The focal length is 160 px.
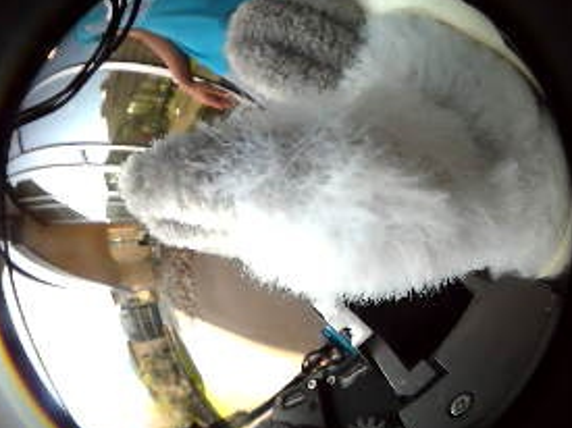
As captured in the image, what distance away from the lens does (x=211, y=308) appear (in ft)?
9.674

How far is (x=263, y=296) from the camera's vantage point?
5.859 ft

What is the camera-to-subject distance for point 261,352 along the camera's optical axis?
5.995ft

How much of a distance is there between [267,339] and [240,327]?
0.687 m

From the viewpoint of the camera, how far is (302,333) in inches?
54.50

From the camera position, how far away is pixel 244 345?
211.8cm

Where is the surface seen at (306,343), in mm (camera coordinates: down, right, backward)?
(1363, 226, -1338)

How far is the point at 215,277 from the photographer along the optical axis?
8.857ft

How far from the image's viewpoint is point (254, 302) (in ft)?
6.239

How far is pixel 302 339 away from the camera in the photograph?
1.377 metres

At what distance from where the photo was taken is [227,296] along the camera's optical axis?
94.04 inches

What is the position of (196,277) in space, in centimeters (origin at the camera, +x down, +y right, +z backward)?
(162.6, -230.7, -353.4)

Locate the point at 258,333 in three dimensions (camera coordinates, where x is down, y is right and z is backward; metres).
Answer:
(1.687, -0.377, -1.855)
